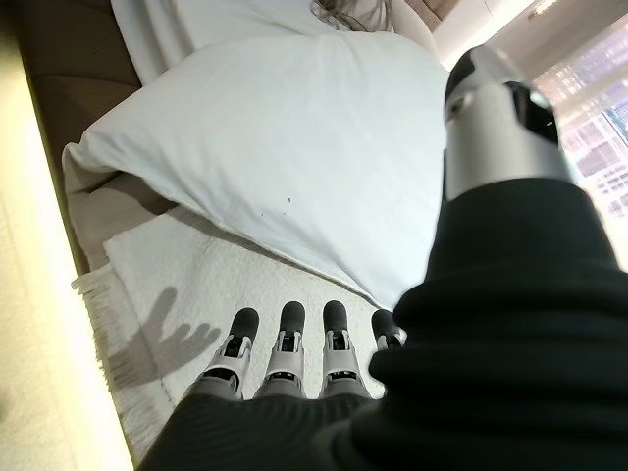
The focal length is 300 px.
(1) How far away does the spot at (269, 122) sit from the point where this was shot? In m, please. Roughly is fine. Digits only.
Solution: 0.41
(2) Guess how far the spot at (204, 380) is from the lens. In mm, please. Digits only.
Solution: 103
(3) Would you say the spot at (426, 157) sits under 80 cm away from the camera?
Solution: yes
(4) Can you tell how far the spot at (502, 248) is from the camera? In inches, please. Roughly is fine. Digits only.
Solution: 2
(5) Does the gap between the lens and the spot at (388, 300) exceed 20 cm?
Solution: yes
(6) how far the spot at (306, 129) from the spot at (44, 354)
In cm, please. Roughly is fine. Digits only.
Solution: 54
